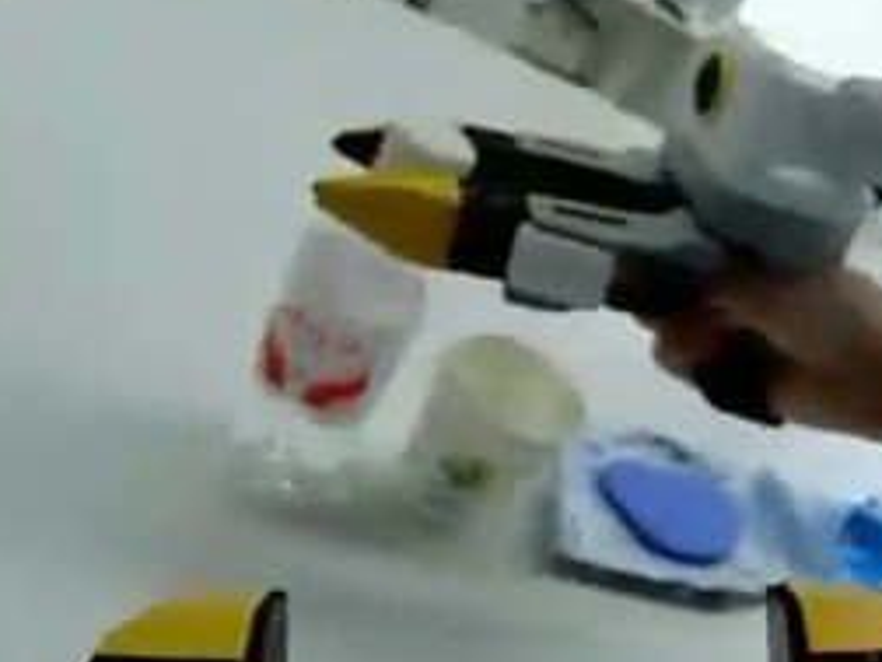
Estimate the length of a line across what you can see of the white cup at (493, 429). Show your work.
True size ≈ 9.8 cm
Edges: (452, 533), (527, 348)
Size in the image = √((527 − 452)² + (533 − 348)²) = 200 px
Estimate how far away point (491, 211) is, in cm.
22.8
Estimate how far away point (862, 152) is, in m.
0.226
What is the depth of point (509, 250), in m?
0.229
